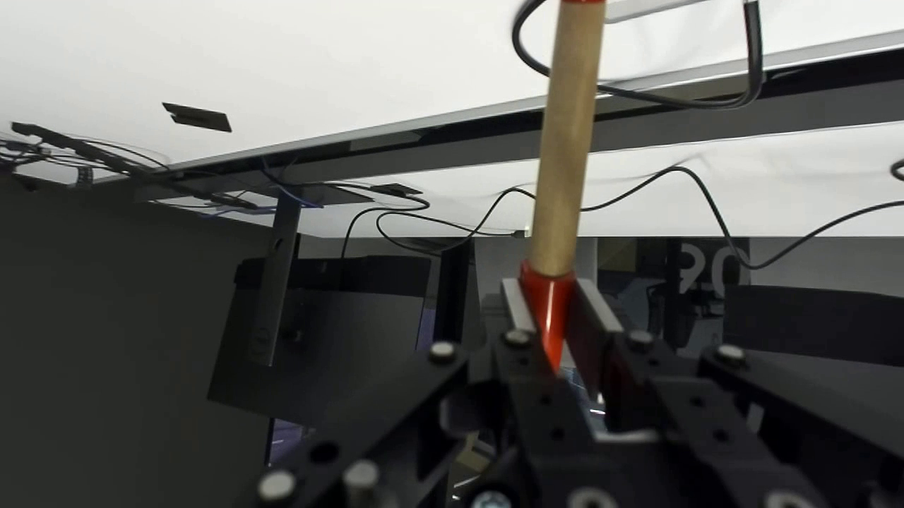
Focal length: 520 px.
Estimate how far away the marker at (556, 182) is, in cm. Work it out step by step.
True size ≈ 1.4 cm
Opposite edges: (537, 180), (583, 186)
Apparent size = √((583 − 537)² + (186 − 180)²) = 46 px
Distance = focal length × true size / apparent size = 520 × 1.4 / 46 = 15.8 cm
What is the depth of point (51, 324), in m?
1.34
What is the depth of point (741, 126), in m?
0.57
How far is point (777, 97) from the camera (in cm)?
54.7
